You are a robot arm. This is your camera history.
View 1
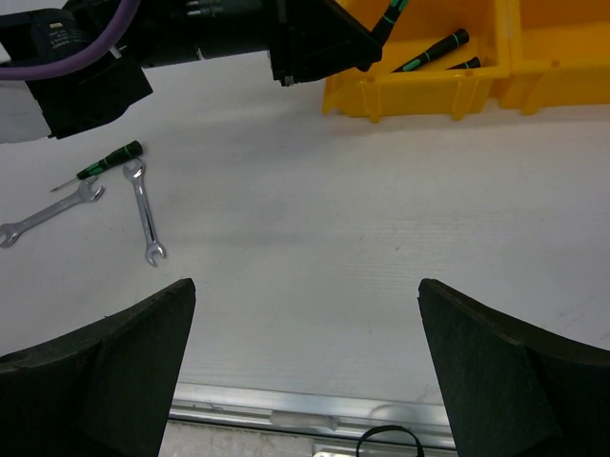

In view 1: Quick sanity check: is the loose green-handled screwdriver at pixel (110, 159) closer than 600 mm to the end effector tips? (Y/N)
Y
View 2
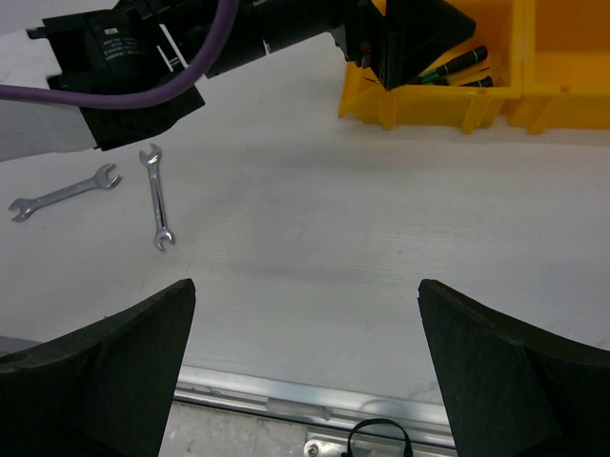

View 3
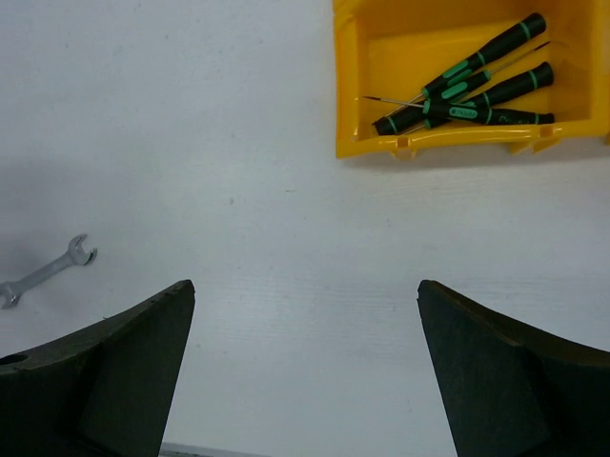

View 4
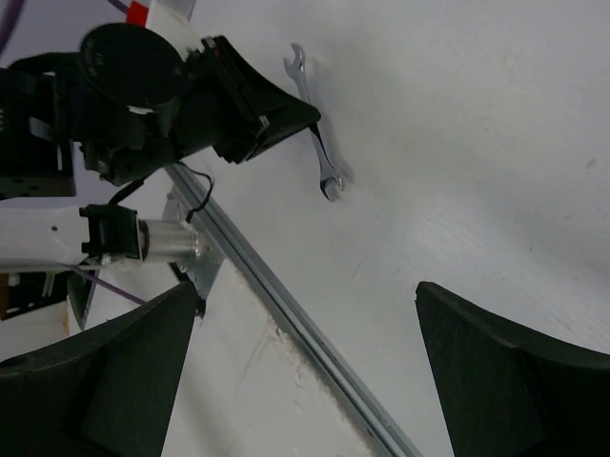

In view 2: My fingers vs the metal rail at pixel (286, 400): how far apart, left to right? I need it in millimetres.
22 left
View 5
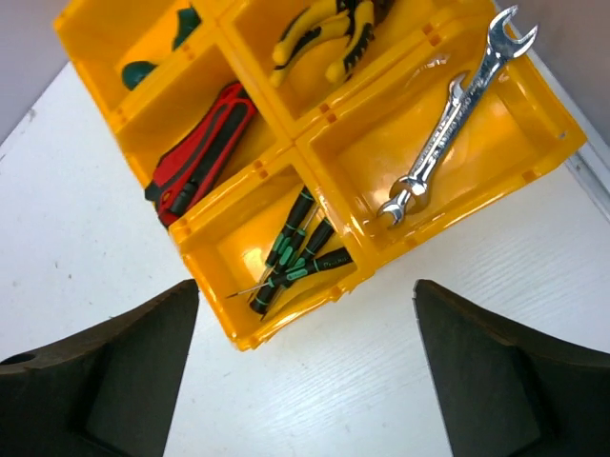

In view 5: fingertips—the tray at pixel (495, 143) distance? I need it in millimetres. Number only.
250
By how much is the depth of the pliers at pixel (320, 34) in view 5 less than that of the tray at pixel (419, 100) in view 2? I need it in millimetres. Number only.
82
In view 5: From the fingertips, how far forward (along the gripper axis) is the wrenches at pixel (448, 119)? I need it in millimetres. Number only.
199
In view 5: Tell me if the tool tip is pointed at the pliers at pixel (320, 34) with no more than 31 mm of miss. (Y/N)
Y
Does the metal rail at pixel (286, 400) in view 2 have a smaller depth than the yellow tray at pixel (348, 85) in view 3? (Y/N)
N
